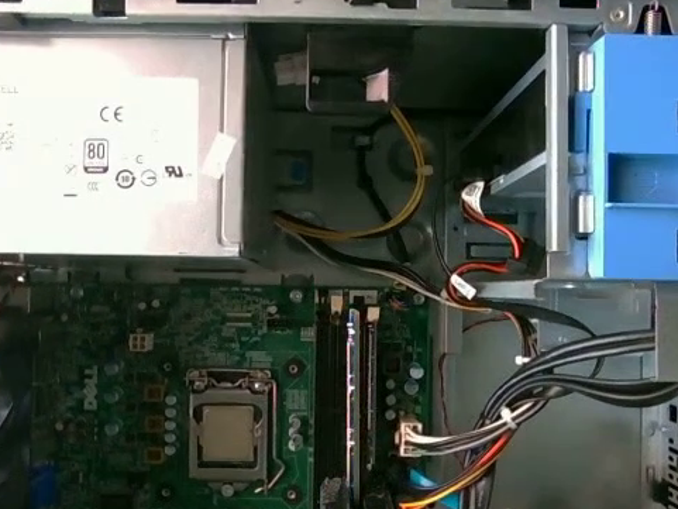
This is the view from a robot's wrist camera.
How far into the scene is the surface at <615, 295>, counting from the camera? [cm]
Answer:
29 centimetres
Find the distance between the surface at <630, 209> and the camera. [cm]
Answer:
18 centimetres
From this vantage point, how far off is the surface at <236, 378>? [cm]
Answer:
33 centimetres
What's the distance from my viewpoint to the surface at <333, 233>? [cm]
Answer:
31 centimetres
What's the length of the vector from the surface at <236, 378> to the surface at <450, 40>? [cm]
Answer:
22 centimetres
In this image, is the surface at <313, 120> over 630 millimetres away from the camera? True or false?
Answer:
False
